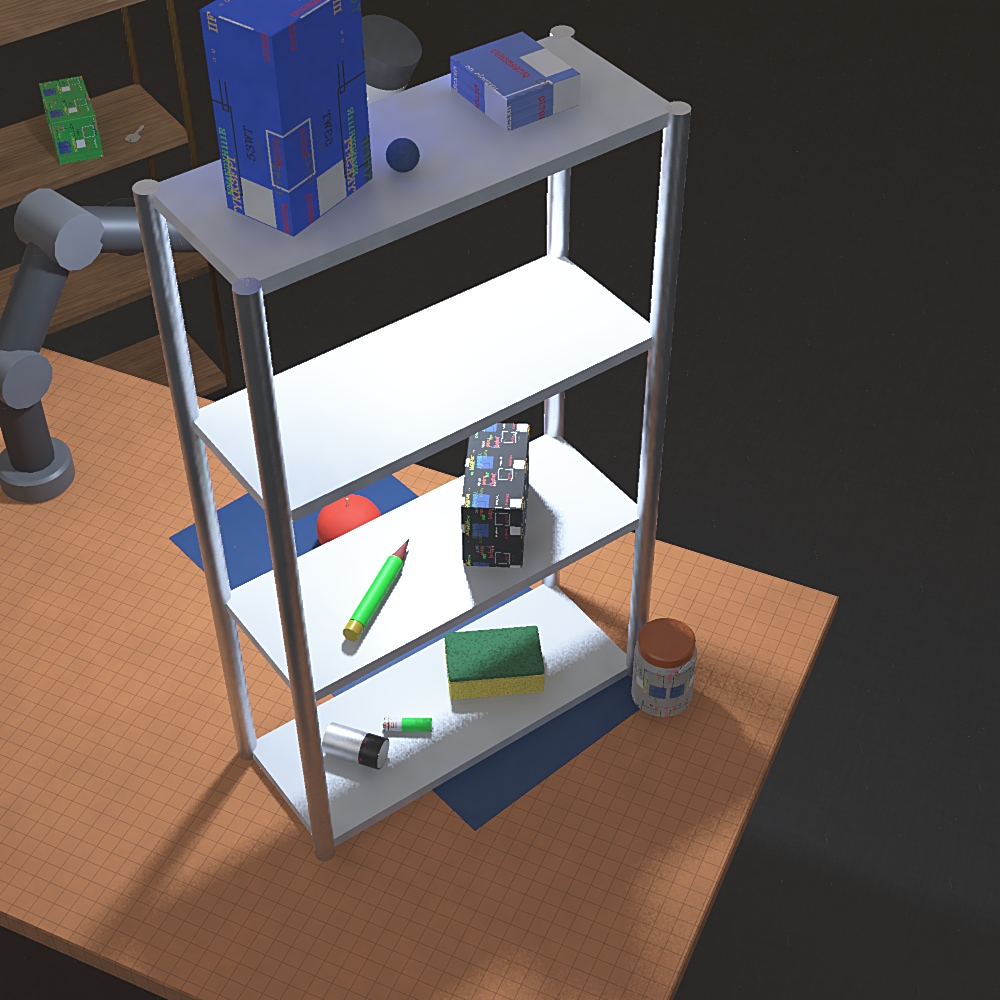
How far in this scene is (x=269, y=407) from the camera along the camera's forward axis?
123.8cm

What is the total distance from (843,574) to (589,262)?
36.98 inches

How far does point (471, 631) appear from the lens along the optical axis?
5.886 ft

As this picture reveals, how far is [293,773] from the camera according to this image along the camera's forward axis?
1706mm

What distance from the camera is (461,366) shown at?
145.9 centimetres

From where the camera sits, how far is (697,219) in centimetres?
347.3

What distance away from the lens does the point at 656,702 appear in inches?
68.83

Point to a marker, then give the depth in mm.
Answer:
[375, 594], 1554 mm

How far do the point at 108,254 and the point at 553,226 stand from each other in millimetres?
1578

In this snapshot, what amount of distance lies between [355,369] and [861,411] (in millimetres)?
1766

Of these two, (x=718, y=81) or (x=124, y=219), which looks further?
(x=718, y=81)

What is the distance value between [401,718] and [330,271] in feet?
5.804

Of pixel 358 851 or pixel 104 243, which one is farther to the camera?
pixel 104 243

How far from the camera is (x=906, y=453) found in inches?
116.60

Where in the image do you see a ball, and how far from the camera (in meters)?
[402,155], 1.251 meters

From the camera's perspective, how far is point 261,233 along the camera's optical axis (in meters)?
1.215

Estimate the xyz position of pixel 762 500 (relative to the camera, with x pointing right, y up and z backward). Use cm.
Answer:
(44.9, -0.1, -287.9)

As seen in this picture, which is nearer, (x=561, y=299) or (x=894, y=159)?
(x=561, y=299)

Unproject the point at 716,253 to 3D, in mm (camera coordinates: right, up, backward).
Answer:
(436, 496, -3389)
